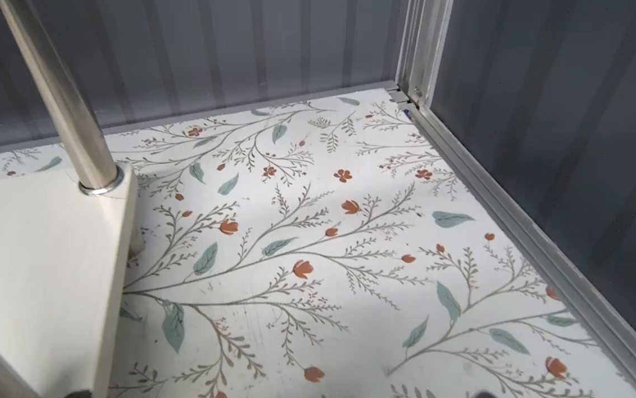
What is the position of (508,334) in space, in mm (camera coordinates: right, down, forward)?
(121, 81, 257)

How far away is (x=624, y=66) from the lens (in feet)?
0.92

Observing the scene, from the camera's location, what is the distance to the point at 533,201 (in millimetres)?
370

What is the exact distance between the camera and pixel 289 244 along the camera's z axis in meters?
0.30

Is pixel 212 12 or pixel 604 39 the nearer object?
pixel 604 39

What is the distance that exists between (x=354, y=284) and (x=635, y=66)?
0.23m

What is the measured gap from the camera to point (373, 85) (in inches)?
20.26

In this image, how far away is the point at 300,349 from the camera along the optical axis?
242 mm

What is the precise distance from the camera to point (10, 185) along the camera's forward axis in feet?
0.80

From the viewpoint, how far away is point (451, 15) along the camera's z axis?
437 millimetres

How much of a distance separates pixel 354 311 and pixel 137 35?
1.142 ft

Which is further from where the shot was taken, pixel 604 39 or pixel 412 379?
pixel 604 39

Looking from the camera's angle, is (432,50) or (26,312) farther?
(432,50)

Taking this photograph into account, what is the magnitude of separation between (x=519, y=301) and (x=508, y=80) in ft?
0.67

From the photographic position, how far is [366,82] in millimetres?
515

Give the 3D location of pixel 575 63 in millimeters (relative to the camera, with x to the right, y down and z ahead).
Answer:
(195, -98, 312)

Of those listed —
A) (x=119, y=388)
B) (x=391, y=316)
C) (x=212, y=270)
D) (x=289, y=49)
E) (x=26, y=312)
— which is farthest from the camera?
(x=289, y=49)

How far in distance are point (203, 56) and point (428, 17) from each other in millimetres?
267

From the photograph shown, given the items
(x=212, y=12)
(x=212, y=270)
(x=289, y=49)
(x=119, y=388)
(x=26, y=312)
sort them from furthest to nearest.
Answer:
(x=289, y=49)
(x=212, y=12)
(x=212, y=270)
(x=119, y=388)
(x=26, y=312)

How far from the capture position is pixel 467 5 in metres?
0.41

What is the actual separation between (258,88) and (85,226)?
0.30 metres

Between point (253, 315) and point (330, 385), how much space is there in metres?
0.07

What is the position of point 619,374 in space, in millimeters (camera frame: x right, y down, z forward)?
(176, 97, 242)
